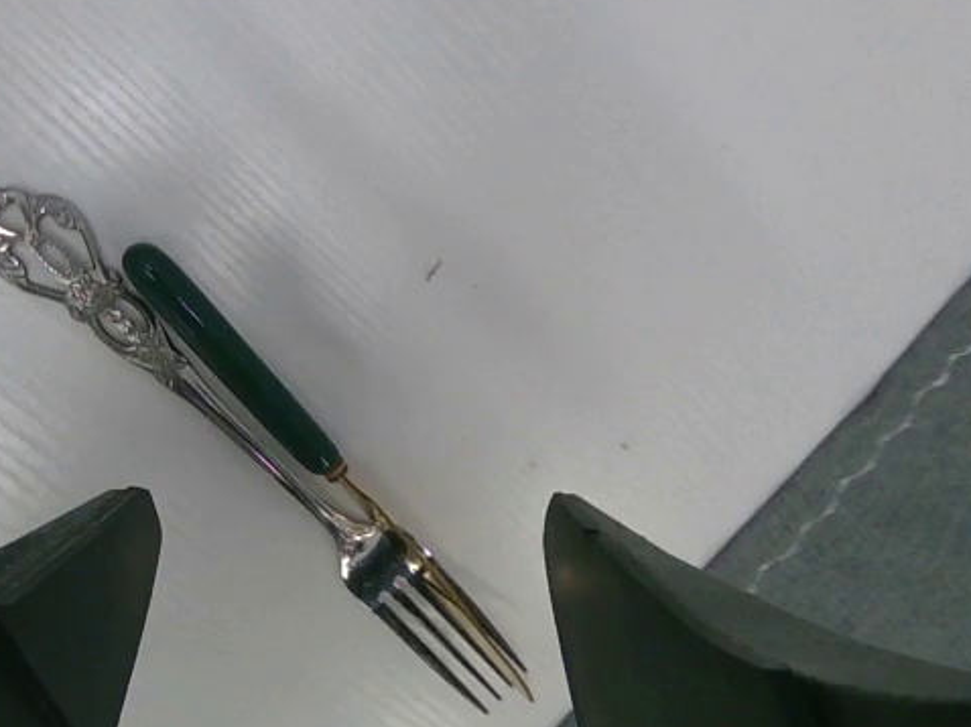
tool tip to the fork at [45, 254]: 4.5 in
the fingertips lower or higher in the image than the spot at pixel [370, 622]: higher
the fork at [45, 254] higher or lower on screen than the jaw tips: higher
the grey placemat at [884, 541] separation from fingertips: 10.0 in
